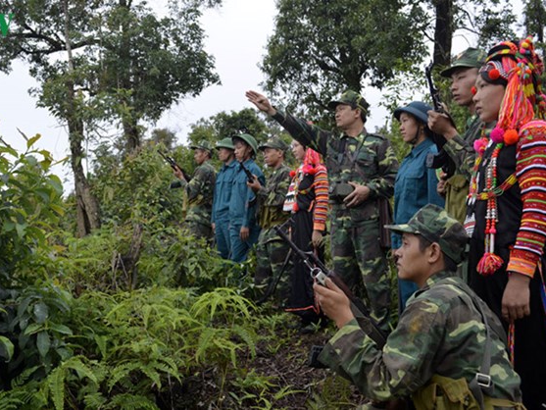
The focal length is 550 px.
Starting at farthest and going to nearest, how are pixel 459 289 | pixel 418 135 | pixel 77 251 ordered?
pixel 77 251 > pixel 418 135 > pixel 459 289

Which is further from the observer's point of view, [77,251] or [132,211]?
[132,211]

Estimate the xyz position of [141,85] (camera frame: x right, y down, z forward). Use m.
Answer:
(-4.43, -4.01, 18.55)

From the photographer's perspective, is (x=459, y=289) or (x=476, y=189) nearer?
(x=459, y=289)

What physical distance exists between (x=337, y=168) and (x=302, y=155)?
3.45 ft

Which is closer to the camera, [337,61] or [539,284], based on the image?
[539,284]

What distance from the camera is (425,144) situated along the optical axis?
4.37 metres

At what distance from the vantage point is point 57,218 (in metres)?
3.50

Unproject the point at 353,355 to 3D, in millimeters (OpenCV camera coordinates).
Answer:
(333, 624, 2300)

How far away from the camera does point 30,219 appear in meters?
3.43

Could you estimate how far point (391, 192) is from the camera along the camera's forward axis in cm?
492

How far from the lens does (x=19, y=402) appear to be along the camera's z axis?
298 centimetres

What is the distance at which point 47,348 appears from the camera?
10.1 ft

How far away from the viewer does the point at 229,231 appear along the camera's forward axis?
7.55m

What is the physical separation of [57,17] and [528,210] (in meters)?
18.9

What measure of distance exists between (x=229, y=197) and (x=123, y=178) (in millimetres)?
1645

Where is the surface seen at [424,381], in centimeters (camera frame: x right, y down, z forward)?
(59, 69, 217)

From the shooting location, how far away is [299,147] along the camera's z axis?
6124 millimetres

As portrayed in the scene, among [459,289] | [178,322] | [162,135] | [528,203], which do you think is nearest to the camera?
[459,289]

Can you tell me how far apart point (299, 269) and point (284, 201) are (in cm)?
96

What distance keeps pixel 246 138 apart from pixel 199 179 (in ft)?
5.62

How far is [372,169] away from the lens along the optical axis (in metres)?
5.04

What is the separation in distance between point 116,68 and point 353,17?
8.61 metres
